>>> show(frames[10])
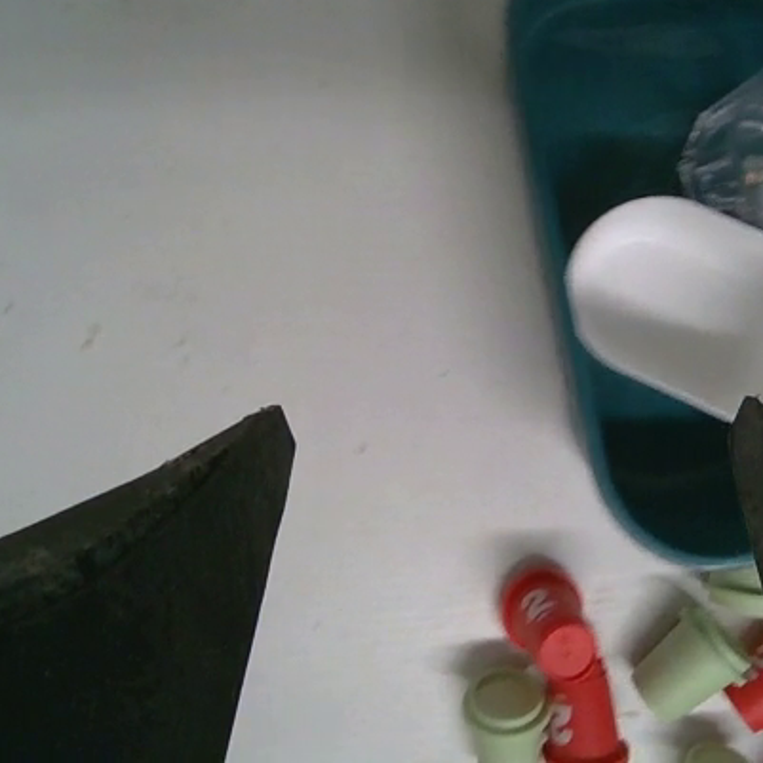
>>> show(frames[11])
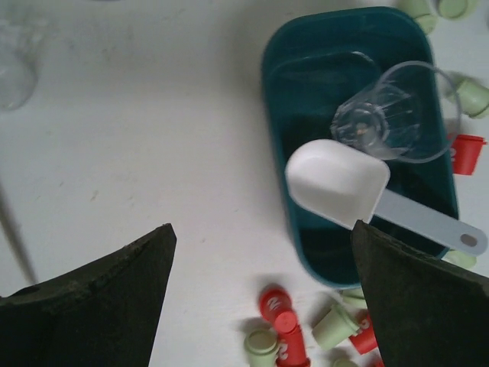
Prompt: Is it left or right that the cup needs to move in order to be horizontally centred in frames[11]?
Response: left

